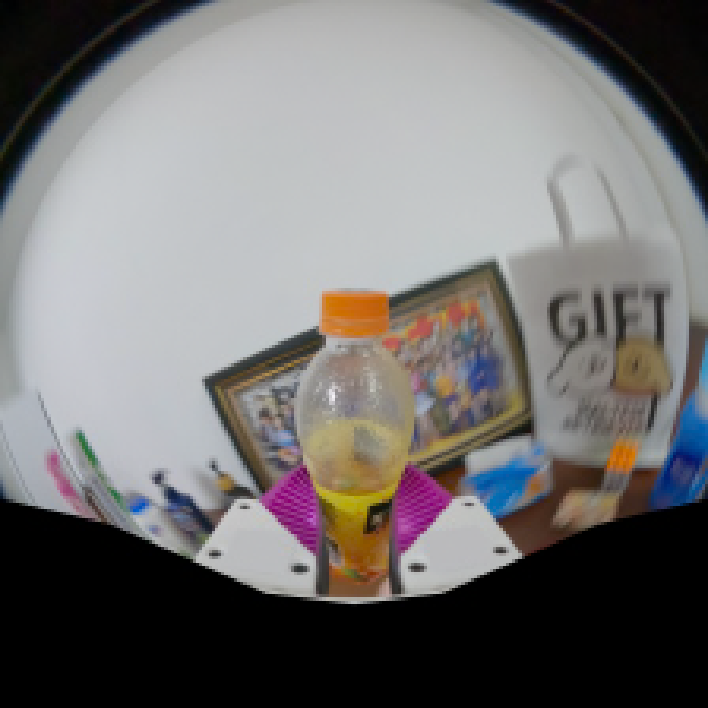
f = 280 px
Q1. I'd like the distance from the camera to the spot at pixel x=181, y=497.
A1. Approximately 404 millimeters

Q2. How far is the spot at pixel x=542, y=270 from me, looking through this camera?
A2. Approximately 297 millimeters

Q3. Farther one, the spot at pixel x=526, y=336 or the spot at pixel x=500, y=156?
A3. The spot at pixel x=500, y=156

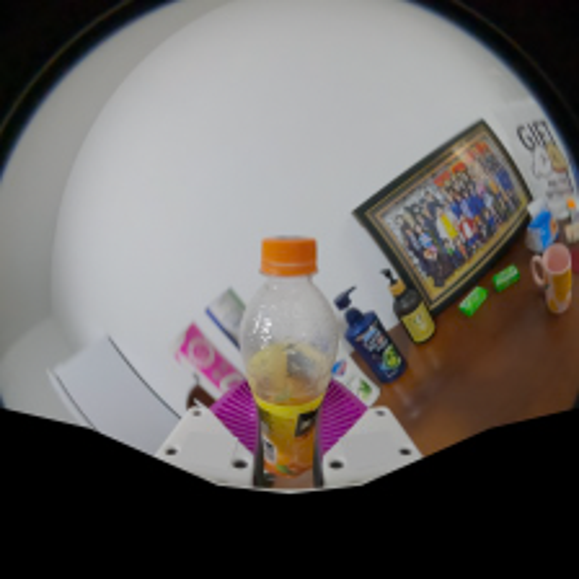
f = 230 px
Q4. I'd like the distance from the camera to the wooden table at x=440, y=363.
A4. Approximately 385 millimeters

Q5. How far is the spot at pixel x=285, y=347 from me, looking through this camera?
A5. Approximately 87 millimeters

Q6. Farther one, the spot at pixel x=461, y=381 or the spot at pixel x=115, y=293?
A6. The spot at pixel x=115, y=293

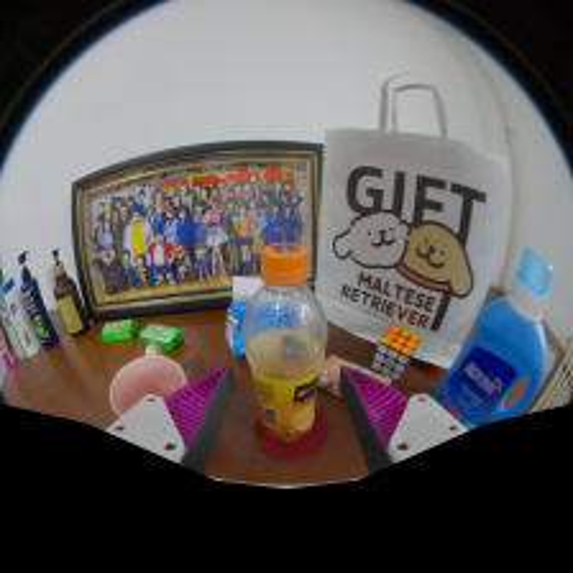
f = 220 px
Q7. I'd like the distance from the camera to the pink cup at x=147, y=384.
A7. Approximately 200 millimeters

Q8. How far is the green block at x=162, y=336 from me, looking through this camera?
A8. Approximately 351 millimeters

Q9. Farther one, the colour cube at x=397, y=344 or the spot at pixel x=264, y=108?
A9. The spot at pixel x=264, y=108

